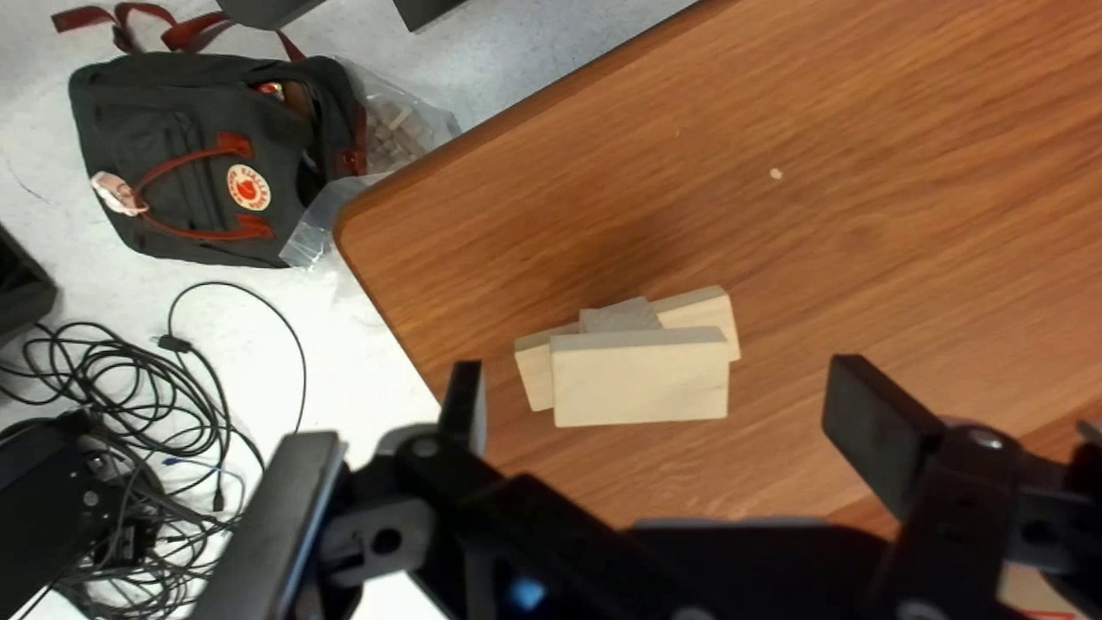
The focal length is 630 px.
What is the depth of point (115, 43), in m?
0.86
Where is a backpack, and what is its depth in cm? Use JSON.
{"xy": [219, 134], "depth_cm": 77.1}
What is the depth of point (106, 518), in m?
1.05
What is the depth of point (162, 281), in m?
0.99
